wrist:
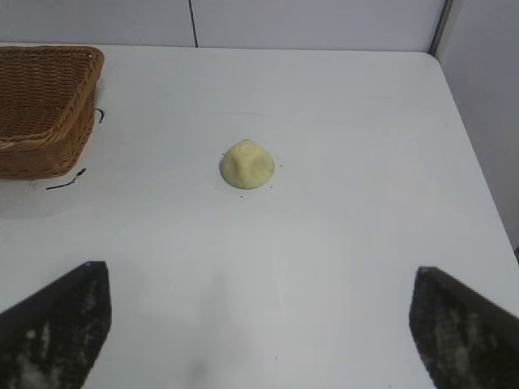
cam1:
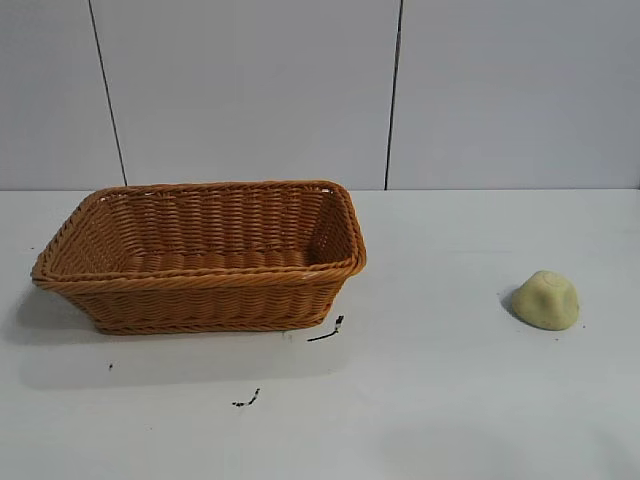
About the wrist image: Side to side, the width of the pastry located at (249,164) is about 58 mm.
